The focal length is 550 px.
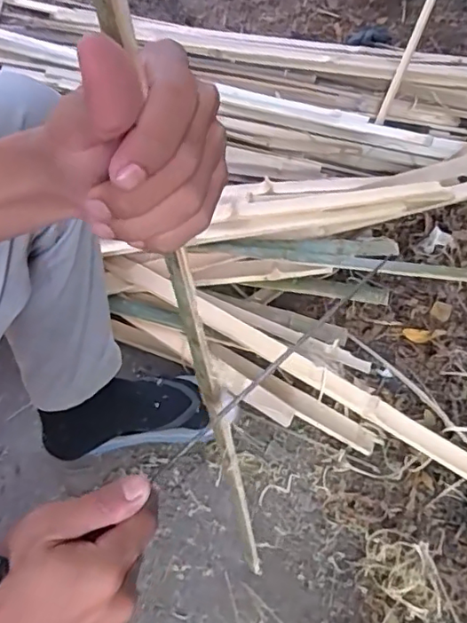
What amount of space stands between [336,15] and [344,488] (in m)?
1.056

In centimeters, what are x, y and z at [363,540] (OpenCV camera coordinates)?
(16.7, 29.3, 71.2)

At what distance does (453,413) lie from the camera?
0.777m

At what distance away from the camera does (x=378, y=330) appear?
869mm

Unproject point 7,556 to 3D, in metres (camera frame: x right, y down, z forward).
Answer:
(-0.123, 0.134, 0.305)

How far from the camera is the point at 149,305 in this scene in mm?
826

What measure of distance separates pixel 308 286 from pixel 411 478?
32.1 cm

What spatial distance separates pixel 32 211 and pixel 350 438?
59.6 cm

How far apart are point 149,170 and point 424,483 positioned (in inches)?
26.21

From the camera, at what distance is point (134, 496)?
327 millimetres

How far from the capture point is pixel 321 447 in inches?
30.82

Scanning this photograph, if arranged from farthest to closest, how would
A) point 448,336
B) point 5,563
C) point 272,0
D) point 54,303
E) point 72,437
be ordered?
point 272,0
point 448,336
point 72,437
point 54,303
point 5,563

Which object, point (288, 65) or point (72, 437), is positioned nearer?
point (72, 437)

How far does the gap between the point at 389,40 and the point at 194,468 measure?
100.2 cm

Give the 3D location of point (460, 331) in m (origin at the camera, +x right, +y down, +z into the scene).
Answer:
(0.349, 0.031, 0.846)

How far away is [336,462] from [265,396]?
13.5cm

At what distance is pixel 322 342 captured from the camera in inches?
32.47

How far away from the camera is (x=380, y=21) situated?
49.21 inches

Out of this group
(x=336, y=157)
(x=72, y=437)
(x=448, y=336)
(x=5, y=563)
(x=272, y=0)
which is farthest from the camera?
(x=272, y=0)

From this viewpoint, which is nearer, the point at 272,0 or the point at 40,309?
the point at 40,309

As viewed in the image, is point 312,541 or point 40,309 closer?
point 40,309

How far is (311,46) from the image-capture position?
3.815 ft

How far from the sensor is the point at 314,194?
0.890 meters
